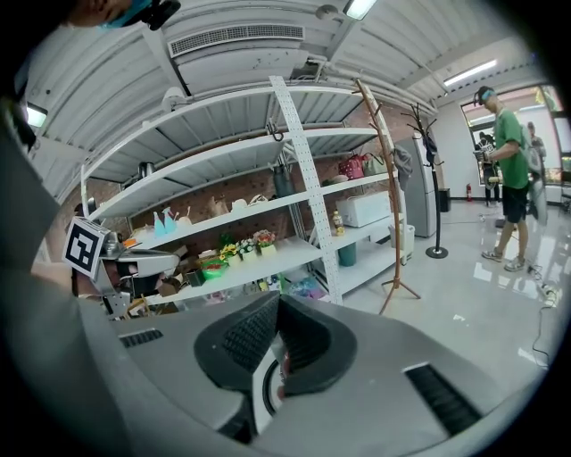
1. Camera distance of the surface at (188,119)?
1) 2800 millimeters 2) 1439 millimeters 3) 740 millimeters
3)
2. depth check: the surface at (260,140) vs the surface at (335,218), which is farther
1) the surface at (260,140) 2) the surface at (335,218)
2)
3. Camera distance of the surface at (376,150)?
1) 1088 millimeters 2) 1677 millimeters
2)
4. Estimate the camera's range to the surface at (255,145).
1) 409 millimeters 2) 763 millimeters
2)
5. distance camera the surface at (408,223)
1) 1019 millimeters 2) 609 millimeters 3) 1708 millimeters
3)
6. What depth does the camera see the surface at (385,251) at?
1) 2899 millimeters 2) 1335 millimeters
2)
